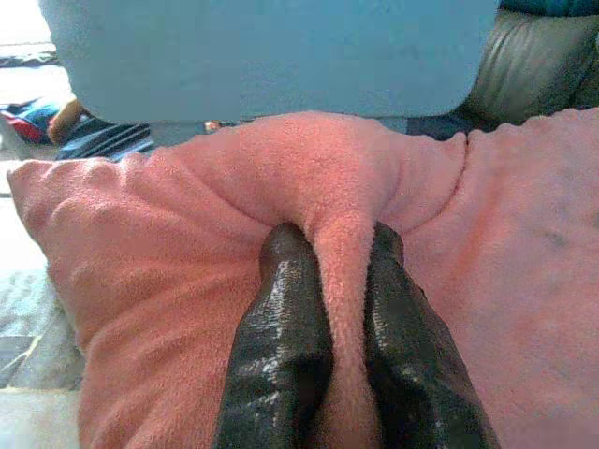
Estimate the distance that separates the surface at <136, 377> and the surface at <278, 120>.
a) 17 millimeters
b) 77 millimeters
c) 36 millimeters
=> b)
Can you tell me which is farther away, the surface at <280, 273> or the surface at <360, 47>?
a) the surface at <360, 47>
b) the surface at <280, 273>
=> a)
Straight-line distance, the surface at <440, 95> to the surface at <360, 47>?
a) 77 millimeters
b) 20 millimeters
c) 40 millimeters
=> a)
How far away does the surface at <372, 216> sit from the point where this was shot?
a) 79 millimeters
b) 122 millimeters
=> a)
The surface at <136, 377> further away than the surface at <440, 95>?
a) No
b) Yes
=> a)
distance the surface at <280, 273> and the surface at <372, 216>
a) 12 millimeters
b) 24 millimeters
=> b)
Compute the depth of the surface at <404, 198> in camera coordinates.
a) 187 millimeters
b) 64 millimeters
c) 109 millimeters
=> c)
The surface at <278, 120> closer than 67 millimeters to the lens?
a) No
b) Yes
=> a)
